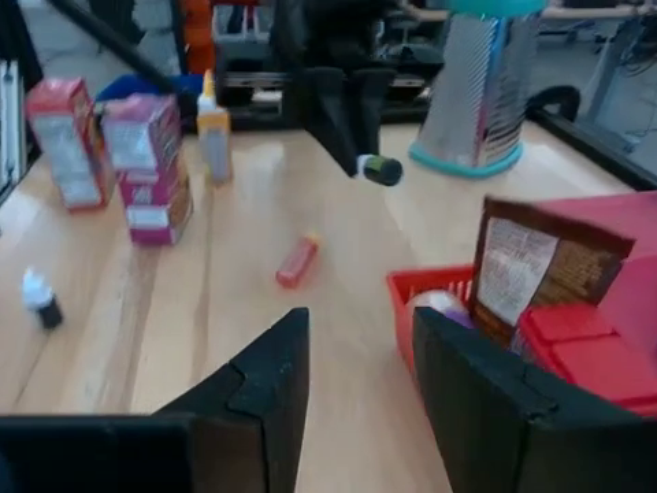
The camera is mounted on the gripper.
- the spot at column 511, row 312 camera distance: 28 cm
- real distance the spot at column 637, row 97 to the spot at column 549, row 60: 89 cm
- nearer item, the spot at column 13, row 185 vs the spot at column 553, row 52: the spot at column 13, row 185
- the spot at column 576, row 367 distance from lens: 21 cm
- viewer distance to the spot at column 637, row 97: 350 cm
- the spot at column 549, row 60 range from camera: 409 cm
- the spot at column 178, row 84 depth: 61 cm
